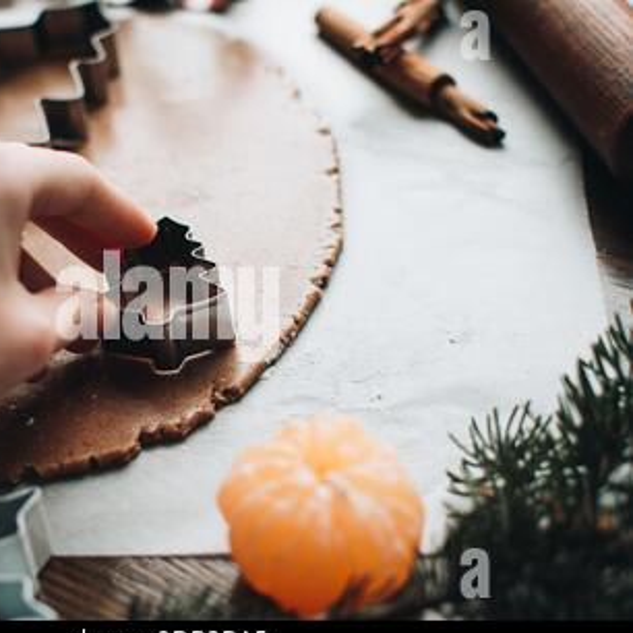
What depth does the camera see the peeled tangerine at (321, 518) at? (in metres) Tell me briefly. Looks like 0.396 m.
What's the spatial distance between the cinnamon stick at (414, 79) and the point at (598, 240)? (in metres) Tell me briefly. The distance is about 0.110 m.
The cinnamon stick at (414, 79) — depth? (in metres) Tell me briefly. I'd say 0.601 m.
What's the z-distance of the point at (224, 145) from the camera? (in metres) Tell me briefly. Looks like 0.590 m.
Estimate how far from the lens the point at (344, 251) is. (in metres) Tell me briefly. I'd estimate 0.539 m.
